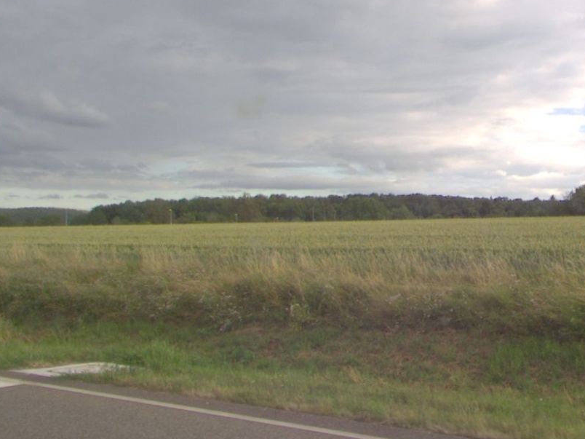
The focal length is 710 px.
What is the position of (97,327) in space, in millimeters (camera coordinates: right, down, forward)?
(-3905, 2163, 15576)

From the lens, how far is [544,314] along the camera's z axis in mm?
9804

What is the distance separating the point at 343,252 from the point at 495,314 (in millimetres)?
10752

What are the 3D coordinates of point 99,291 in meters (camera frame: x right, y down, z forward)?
(-4.16, 1.55, 16.73)

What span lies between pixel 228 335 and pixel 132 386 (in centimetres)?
448

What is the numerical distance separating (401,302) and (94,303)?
25.2ft

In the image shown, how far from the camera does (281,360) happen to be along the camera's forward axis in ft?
38.6

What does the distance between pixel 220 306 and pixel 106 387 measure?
5.35 m

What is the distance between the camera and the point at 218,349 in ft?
42.4

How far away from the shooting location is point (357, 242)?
79.3ft

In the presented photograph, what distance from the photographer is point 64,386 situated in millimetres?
8937

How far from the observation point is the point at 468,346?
33.3 feet

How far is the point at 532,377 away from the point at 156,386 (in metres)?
4.71

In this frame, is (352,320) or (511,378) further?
(352,320)

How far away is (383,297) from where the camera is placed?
474 inches

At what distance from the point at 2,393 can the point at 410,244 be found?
46.8 feet

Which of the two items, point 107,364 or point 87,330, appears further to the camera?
point 87,330

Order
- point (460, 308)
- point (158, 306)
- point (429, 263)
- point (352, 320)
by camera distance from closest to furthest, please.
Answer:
point (460, 308)
point (352, 320)
point (158, 306)
point (429, 263)

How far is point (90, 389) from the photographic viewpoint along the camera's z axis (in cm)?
868

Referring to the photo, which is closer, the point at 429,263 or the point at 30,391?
the point at 30,391

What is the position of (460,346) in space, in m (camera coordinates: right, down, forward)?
(2.48, 1.80, 10.29)

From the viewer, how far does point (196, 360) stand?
11.4 metres

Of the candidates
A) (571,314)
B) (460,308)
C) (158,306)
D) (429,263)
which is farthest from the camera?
(429,263)
